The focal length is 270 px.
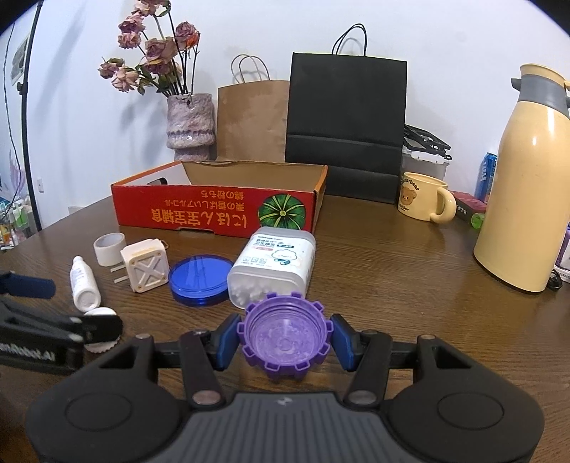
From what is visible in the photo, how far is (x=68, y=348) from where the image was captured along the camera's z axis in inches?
3.78

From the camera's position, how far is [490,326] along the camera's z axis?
0.200m

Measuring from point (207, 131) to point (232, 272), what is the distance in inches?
21.84

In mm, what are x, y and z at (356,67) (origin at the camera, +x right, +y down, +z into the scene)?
(148, -398, 437)

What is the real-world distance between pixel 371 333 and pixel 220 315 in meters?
0.149

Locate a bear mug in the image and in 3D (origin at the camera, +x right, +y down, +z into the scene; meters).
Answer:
(424, 201), at (0.259, -0.105, 0.442)

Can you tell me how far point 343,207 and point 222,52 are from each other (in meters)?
0.568

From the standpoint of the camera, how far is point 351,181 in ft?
1.792

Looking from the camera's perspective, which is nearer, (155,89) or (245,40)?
(245,40)

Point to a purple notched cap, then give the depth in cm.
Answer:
(285, 338), 13.7 cm

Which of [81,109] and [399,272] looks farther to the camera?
[81,109]

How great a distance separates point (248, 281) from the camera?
209 millimetres

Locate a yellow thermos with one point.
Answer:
[527, 185]

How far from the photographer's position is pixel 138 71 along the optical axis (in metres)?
0.489

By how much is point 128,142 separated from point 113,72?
0.301 meters

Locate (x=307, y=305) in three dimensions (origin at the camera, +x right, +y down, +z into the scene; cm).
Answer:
(1.2, 2.6, 14.5)

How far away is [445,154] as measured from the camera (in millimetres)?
472

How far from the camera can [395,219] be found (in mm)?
449

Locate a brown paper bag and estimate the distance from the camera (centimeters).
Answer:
[253,121], 58.7 centimeters

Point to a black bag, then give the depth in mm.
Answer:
(347,118), 492 mm

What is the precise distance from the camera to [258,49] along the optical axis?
0.546 meters
